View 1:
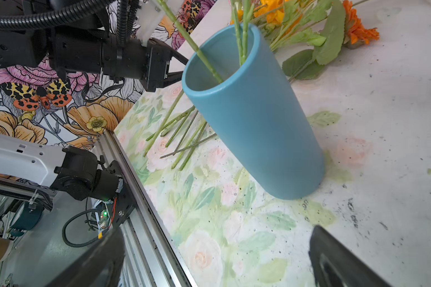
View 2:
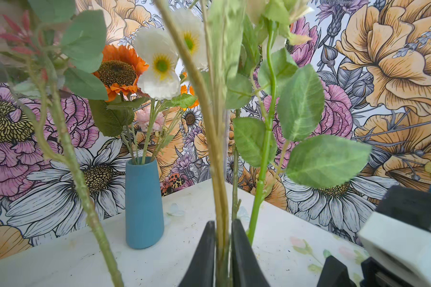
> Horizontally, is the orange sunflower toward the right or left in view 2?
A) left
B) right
A
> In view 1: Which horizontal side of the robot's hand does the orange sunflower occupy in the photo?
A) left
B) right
B
